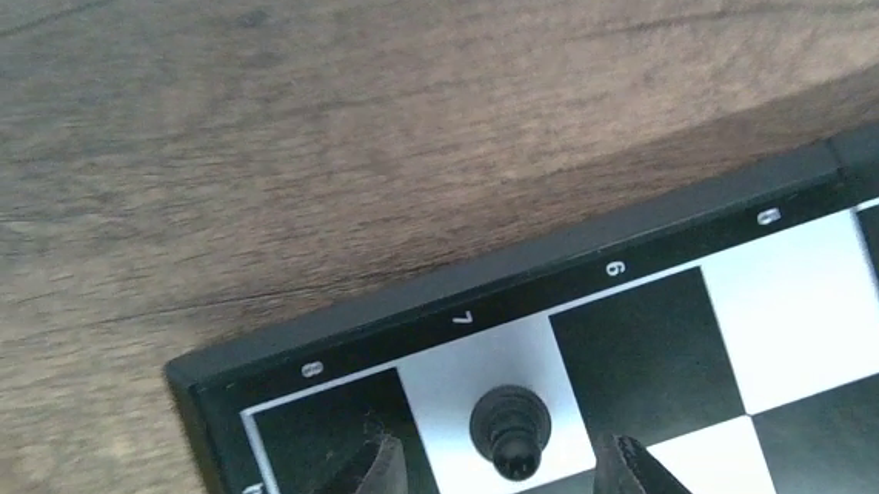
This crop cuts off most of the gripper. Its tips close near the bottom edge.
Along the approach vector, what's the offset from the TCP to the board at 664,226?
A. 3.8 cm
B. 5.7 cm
A
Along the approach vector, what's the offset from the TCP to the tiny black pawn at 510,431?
1.0 cm
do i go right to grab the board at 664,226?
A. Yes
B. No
A
